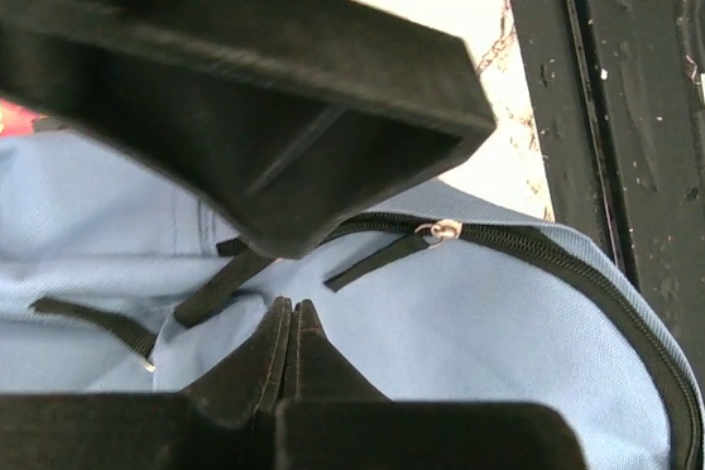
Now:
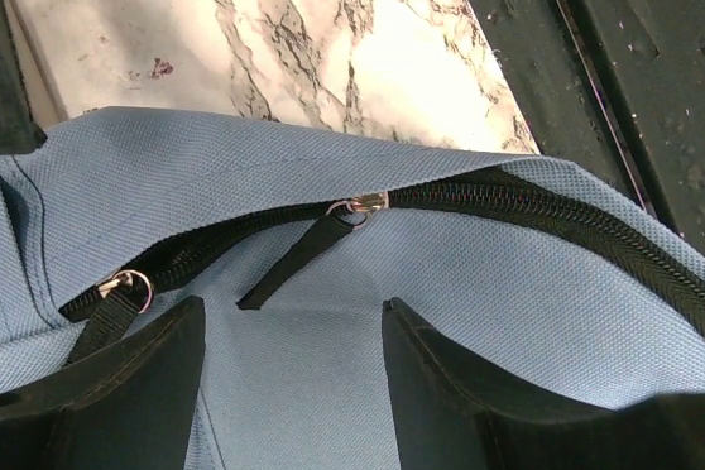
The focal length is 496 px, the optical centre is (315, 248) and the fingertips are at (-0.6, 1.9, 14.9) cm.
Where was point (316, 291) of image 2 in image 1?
[383, 287]
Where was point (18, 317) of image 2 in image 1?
[184, 241]
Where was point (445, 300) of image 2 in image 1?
[477, 314]
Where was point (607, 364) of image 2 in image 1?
[582, 384]
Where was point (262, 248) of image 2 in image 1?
[357, 245]
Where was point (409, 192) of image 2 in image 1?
[476, 230]
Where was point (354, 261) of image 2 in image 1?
[419, 271]
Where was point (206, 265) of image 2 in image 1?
[316, 247]
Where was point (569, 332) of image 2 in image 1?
[561, 355]
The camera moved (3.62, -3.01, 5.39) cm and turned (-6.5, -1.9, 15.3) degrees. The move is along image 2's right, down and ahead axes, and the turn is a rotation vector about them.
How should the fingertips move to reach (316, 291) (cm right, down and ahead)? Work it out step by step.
Match in image 1: (383, 287)
Lens distortion: small
With the camera's turn undone = (383, 287) rotated by (6.5, 1.9, -15.3) degrees = (400, 210)
Parallax in x = 400 - 316 = 84 px
Pixels from centre = 400 - 315 = 85 px
Depth = (focal length * move right - pixels from centre * move ahead) / parallax = (496 * 3.62 - 85 * 5.39) / 84 = (1795.52 - 458.15) / 84 = 1337.37 / 84 = 15.9 cm
Right of the camera = (x - centre x) * depth / focal length = (316 - 315) * 15.9 / 496 = 0.0 cm
Down from the camera = (y - centre y) * depth / focal length = (291 - 248) * 15.9 / 496 = 1.4 cm
From the fingertips = (right, down, depth) - fingertips = (0.0, 1.4, 15.9) - (-0.6, 1.9, 14.9) = (0.6, -0.5, 1.0) cm
If I closed now, would that point be between the fingertips? maybe
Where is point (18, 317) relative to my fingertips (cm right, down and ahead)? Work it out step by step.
Match in image 1: (184, 241)
Lens distortion: small
With the camera's turn undone = (184, 241) rotated by (6.5, 1.9, -15.3) degrees = (196, 218)
Parallax in x = 196 - 18 = 178 px
Pixels from centre = 196 - 315 = -119 px
Depth = (focal length * move right - pixels from centre * move ahead) / parallax = (496 * 3.62 - (-119) * 5.39) / 178 = (1795.52 - (-641.41)) / 178 = 2436.93 / 178 = 13.7 cm
Right of the camera = (x - centre x) * depth / focal length = (18 - 315) * 13.7 / 496 = -8.2 cm
Down from the camera = (y - centre y) * depth / focal length = (317 - 248) * 13.7 / 496 = 1.9 cm
From the fingertips = (right, down, depth) - fingertips = (-8.2, 1.9, 13.7) - (-0.6, 1.9, 14.9) = (-7.6, 0.0, -1.2) cm
If I closed now, would that point be between the fingertips? no
